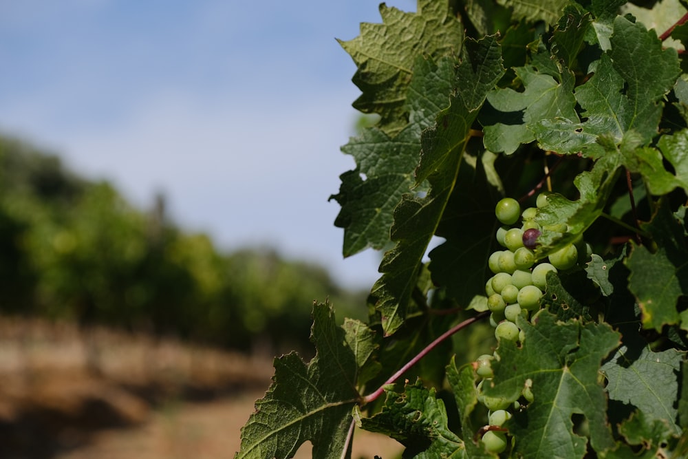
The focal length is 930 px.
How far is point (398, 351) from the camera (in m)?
0.528
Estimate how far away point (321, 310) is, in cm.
44.4
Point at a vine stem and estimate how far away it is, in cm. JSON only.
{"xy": [424, 354], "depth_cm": 46.7}
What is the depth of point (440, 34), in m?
0.502
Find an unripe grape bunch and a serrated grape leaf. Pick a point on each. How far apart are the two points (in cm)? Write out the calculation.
Unripe grape bunch: at (514, 299), depth: about 42.6 cm
Serrated grape leaf: at (439, 181), depth: about 44.6 cm
Gap in the image plane: about 6.4 cm
Depth gap = 44.6 - 42.6 = 2.0 cm
Total distance = sqrt(gap in the image plane^2 + depth gap^2) = sqrt(6.4^2 + 2.0^2) = 6.7 cm
